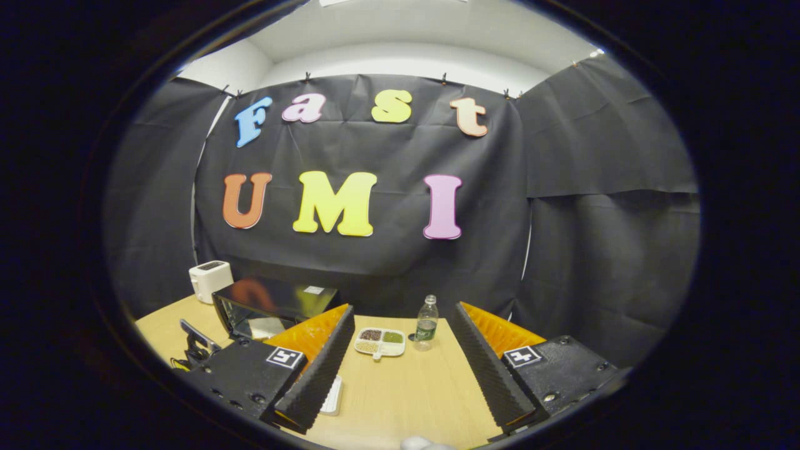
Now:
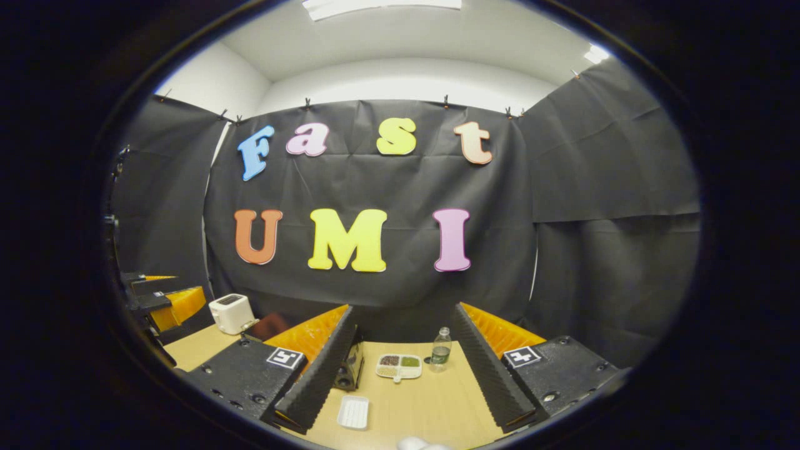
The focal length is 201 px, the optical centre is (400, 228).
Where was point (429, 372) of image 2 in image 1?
[413, 350]
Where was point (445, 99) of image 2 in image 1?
[443, 76]
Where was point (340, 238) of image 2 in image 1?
[328, 200]
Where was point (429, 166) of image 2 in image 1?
[423, 134]
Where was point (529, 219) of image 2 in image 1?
[523, 193]
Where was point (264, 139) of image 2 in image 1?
[261, 108]
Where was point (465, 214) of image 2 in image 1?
[457, 181]
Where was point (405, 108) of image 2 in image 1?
[403, 82]
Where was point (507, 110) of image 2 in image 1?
[505, 91]
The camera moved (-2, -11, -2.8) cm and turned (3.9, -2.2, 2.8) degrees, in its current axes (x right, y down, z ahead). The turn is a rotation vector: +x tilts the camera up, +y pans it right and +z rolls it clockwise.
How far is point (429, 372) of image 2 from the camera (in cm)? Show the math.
Same point in image 1: (413, 350)
Lens distortion: too large to triangulate
Estimated depth ~ 53.5 cm
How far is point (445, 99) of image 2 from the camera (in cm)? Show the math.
Same point in image 1: (443, 76)
Lens distortion: too large to triangulate
Estimated depth ~ 88.0 cm
